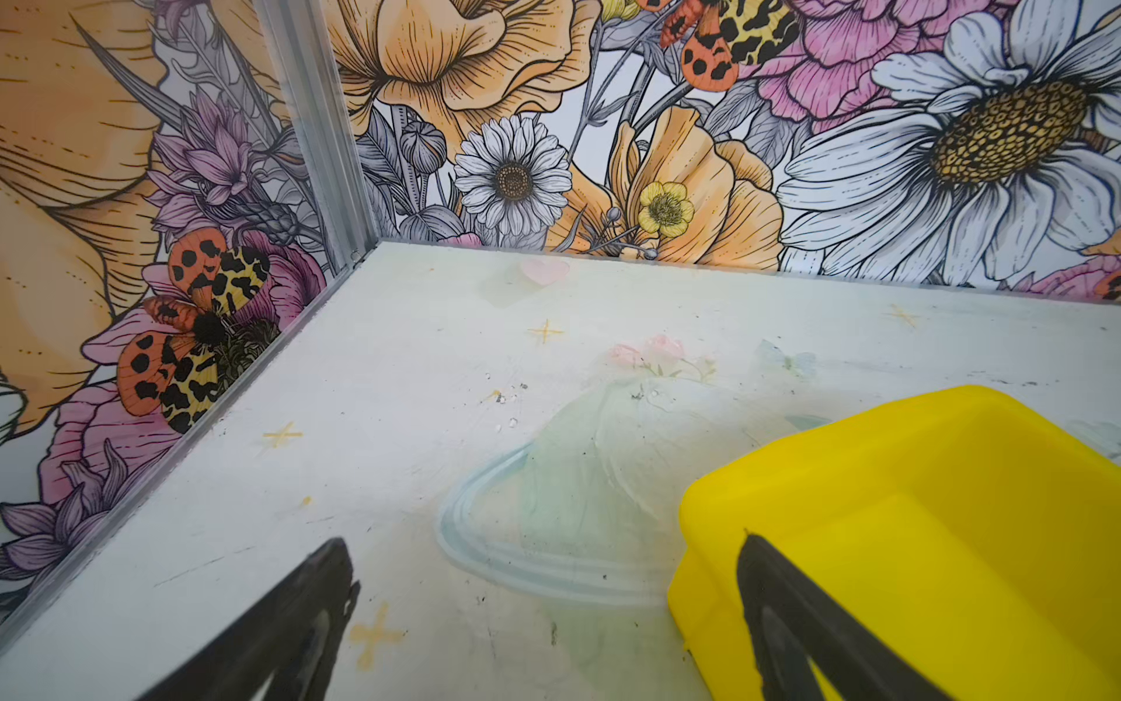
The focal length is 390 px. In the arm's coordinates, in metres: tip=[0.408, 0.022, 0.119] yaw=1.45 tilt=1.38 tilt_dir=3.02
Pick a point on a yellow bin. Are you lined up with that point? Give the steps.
Yellow bin: at (940, 507)
Going straight down, the gripper lands at: (540, 698)
Gap right in the picture ≈ 0.213 m
Gap up in the picture ≈ 0.070 m
Picture right, in the arm's axes = (cos(yaw), sin(yaw)) = (cos(1.45), sin(1.45)) = (0.121, 0.993)
Picture up, in the arm's axes = (-sin(yaw), cos(yaw)) = (-0.993, 0.121)
Move = gap right × picture right + gap up × picture up = 0.213 × (0.121, 0.993) + 0.070 × (-0.993, 0.121) = (-0.044, 0.220) m
Target = tip + move = (0.408, 0.022) + (-0.044, 0.220) = (0.364, 0.242) m
Distance to move = √((-0.044)² + 0.220²) = 0.224 m
Lined up (within 0.02 m)? 0.224 ≥ 0.02, so no
